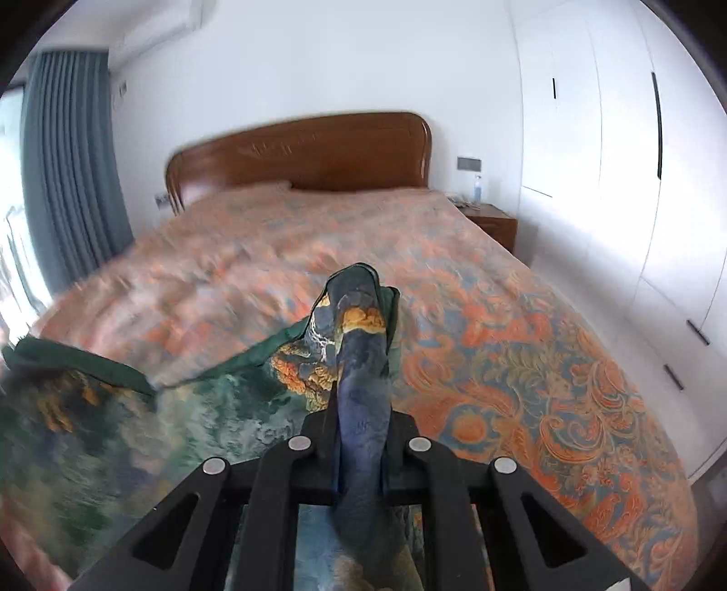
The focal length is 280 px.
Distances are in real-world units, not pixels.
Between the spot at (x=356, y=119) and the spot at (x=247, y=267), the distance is 120.0cm.
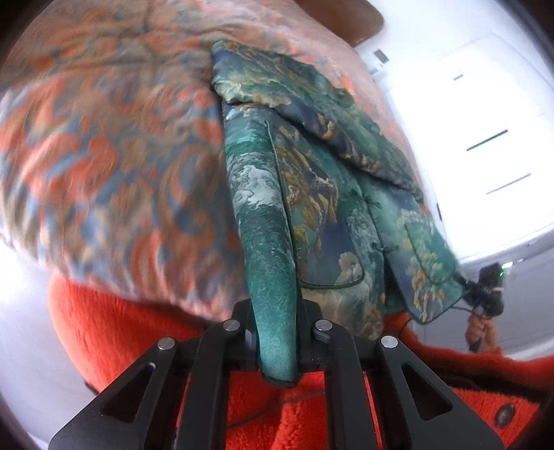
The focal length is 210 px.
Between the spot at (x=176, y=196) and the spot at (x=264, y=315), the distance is 11.6cm.
